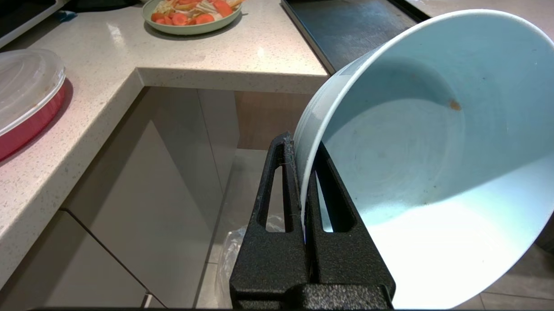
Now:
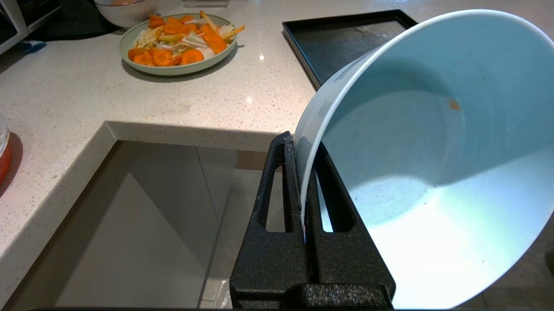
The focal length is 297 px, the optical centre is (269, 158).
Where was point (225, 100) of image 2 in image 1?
[233, 52]
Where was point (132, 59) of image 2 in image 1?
[154, 21]
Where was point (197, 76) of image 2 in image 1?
[209, 36]
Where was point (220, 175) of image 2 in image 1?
[224, 147]
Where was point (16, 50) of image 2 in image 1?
[52, 18]
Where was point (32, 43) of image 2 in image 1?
[67, 12]
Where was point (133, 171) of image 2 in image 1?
[155, 121]
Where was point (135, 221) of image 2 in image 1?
[155, 164]
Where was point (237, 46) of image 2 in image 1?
[241, 14]
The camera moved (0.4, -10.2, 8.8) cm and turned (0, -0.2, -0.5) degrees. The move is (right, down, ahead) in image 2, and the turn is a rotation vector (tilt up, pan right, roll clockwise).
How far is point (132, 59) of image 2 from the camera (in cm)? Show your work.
In image 1: (154, 21)
Lens distortion: small
Corrected for the turn = (154, 21) rotated by (0, 0.2, 0.5) degrees = (156, 20)
Disparity in y = 20 − 59 = -39 px
Pixels from centre = 20 − 158 = -138 px
Depth = (focal length × move down − pixels from centre × move ahead) / disparity = (297 × (-10.2) − (-138) × 8.8) / (-39) = (-3029.4 − (-1214.4)) / (-39) = -1815 / (-39) = 46.5 cm
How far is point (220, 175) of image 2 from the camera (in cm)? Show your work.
In image 1: (224, 147)
Lens distortion: small
Corrected for the turn = (224, 147) rotated by (0, 0.2, 0.5) degrees = (225, 147)
Disparity in y = 147 − 175 = -28 px
Pixels from centre = 147 − 158 = -11 px
Depth = (focal length × move down − pixels from centre × move ahead) / disparity = (297 × (-10.2) − (-11) × 8.8) / (-28) = (-3029.4 − (-96.8)) / (-28) = -2932.6 / (-28) = 104.7 cm
